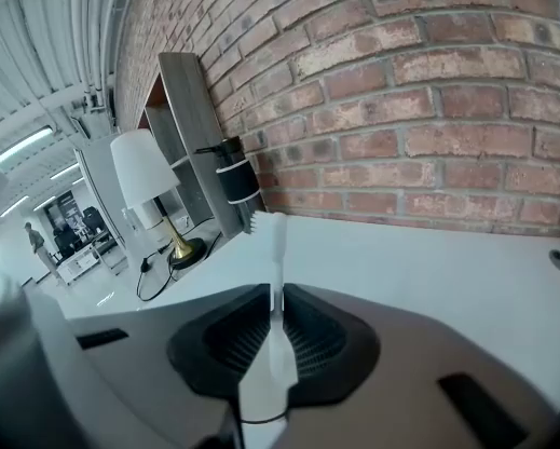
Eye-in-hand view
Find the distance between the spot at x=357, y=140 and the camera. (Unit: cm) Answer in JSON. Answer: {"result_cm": 26.2}
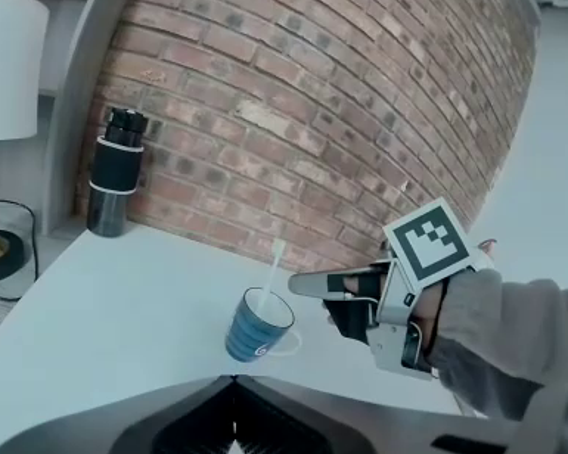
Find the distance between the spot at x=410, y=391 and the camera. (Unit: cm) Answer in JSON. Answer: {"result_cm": 43.1}
